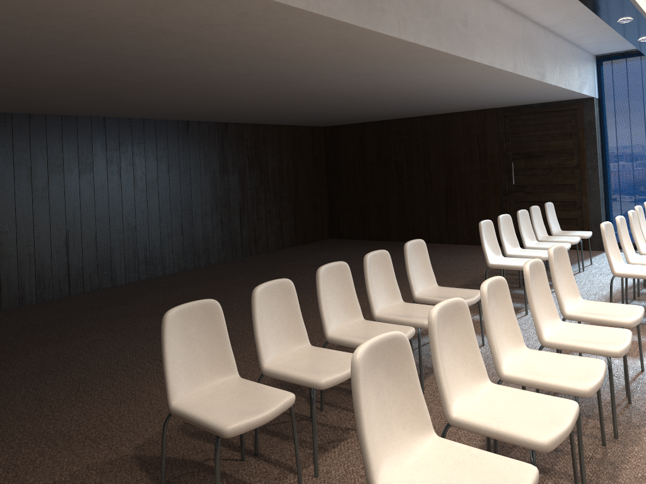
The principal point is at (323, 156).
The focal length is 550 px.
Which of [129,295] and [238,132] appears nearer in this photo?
[129,295]

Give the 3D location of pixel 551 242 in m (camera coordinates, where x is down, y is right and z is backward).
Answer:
(1.10, 2.92, -7.09)

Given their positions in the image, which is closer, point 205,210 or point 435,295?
point 435,295

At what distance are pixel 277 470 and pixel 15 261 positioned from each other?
550 cm

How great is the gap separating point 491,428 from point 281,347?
4.49 feet

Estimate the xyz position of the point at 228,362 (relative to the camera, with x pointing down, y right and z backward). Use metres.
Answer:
(1.08, -0.50, -2.92)

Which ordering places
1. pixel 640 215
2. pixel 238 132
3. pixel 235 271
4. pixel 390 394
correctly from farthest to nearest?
pixel 238 132
pixel 235 271
pixel 640 215
pixel 390 394

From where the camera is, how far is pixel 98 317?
6221mm

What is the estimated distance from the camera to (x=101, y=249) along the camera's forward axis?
790cm

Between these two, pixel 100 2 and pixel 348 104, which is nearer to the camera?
pixel 100 2

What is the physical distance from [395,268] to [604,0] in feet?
15.6

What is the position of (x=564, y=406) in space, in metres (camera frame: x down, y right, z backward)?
(1.08, 1.05, -2.39)

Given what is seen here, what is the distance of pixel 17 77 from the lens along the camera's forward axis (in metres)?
4.72

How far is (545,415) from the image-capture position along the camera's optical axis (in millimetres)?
2346

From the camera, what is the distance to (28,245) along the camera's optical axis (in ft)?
23.3

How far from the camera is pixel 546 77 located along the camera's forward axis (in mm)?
6821

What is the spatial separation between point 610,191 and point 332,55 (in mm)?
6488

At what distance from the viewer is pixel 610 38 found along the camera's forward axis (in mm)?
7741

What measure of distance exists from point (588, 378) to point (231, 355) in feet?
5.90

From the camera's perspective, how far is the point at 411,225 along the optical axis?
10863mm

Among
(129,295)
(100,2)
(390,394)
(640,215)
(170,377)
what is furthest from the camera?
(129,295)

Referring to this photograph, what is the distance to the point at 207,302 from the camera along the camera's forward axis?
2910 mm

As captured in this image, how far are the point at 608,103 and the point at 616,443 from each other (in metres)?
7.09
